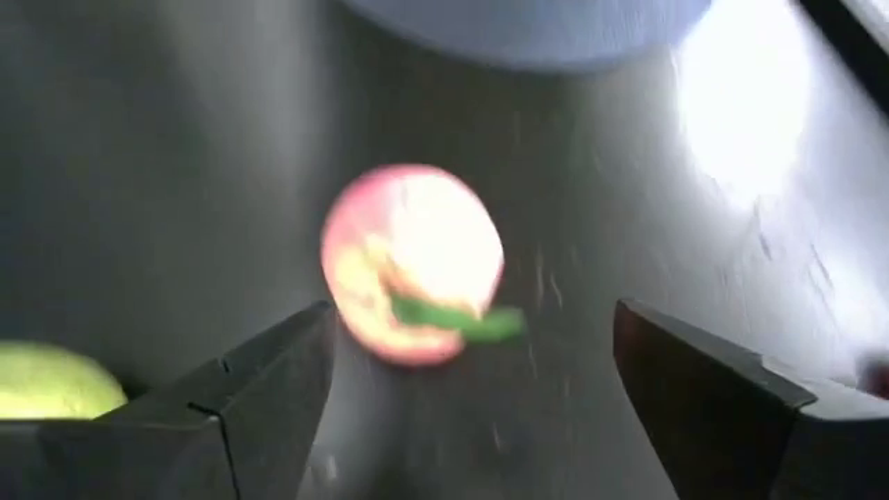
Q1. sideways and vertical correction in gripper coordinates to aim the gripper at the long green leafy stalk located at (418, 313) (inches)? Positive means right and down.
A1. [-0.7, 1.0]

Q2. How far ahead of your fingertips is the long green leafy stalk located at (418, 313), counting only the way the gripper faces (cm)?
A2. 5.0

